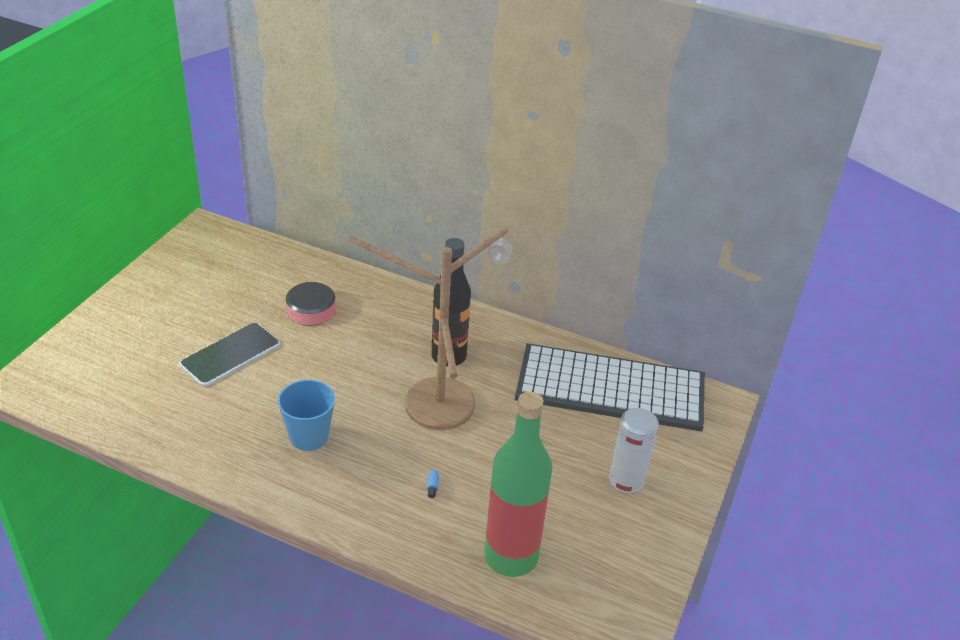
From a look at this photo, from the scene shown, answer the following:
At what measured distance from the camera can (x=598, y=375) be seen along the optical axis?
1712mm

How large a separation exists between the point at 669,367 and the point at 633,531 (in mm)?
347

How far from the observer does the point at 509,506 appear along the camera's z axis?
1.330m

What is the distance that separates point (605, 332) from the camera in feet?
6.625

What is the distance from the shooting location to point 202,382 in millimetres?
1660

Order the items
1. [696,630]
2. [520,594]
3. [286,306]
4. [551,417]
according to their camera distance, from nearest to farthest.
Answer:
[520,594] < [551,417] < [286,306] < [696,630]

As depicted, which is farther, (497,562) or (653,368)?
(653,368)

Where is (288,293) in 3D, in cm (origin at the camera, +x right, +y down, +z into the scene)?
(-33.0, -4.6, 179.8)

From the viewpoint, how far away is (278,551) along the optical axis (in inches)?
95.26

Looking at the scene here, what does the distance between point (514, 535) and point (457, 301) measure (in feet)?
1.397

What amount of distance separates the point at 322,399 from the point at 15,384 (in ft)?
1.627

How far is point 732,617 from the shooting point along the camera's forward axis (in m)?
2.355

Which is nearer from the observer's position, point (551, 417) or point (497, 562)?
point (497, 562)

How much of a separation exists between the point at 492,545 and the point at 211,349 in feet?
2.011

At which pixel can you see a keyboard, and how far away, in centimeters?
[613,385], 169.6 centimeters

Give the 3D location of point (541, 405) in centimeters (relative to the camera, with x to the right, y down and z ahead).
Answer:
(7.4, 10.2, 125.0)

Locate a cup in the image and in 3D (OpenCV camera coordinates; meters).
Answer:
(307, 406), at (-0.264, 0.132, 1.597)

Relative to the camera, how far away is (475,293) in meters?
2.103

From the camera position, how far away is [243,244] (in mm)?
1954
